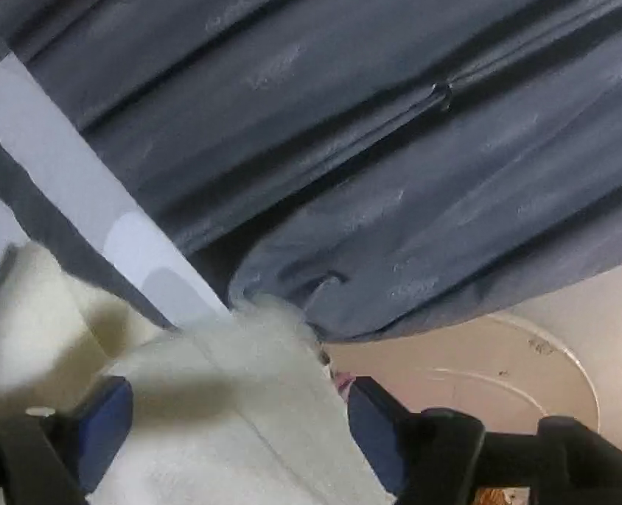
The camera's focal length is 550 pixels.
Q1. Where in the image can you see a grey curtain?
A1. (404, 18)

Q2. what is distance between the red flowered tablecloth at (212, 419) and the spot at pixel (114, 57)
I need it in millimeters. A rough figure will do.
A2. I don't see a red flowered tablecloth.

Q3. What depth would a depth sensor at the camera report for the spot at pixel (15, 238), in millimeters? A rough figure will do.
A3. Around 162 millimeters.

